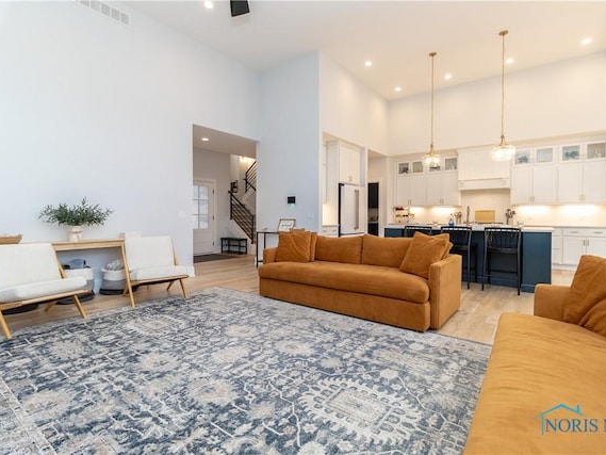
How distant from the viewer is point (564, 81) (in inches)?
245

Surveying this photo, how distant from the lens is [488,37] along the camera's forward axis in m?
5.53

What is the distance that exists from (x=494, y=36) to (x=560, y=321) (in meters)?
5.71

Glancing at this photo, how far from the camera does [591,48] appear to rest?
19.0 feet

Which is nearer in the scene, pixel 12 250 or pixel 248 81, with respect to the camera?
pixel 12 250

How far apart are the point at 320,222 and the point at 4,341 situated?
4.66 metres

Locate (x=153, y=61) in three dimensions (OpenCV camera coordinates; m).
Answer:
(-2.50, -2.80, 5.28)

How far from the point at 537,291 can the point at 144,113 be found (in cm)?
574

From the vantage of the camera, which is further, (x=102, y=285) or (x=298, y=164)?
(x=298, y=164)

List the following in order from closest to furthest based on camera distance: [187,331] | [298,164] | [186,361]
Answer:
1. [186,361]
2. [187,331]
3. [298,164]

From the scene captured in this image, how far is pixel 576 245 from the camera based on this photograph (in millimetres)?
6237

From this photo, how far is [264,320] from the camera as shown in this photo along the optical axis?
10.8 feet

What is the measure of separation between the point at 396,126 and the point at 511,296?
18.8 feet

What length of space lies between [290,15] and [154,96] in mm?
2620

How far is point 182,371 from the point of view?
2.21 m

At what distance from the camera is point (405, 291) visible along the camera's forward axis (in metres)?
2.95

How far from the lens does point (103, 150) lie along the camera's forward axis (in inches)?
186

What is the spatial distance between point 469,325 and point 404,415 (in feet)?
6.09

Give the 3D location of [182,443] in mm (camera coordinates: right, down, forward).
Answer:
(-573, 1036, 1496)

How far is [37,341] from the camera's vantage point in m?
2.77

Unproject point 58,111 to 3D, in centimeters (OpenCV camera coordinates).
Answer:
(-330, -157, 428)

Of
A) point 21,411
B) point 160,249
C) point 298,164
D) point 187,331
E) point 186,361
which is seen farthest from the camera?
point 298,164

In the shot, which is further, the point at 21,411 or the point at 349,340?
the point at 349,340
